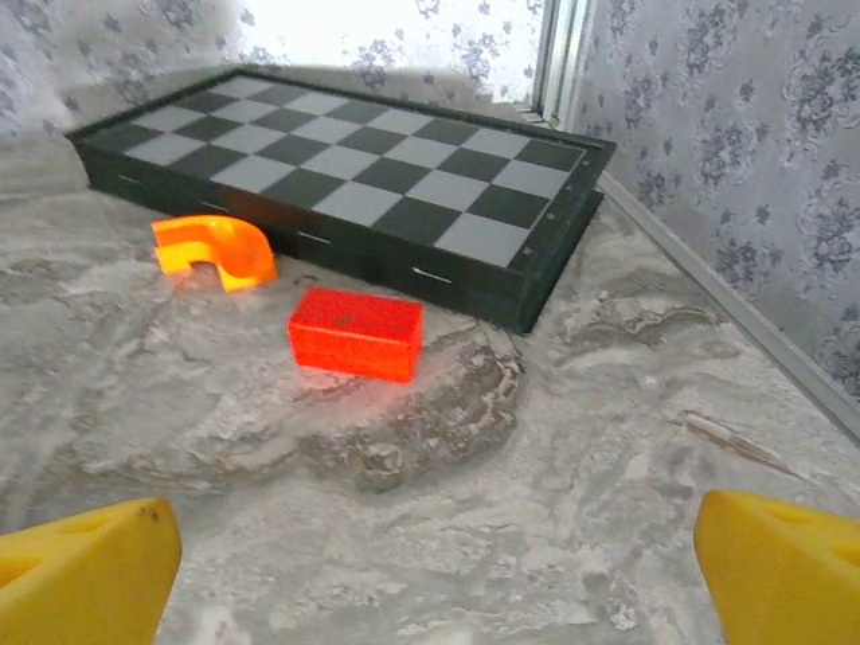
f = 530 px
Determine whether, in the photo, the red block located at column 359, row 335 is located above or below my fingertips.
above
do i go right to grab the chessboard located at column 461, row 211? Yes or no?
yes
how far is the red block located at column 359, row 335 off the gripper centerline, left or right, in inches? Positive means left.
1.3
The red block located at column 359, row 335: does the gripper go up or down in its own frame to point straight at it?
down
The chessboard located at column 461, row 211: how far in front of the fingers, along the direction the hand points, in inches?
9.2
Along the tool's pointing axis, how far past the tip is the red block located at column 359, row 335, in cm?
14.9
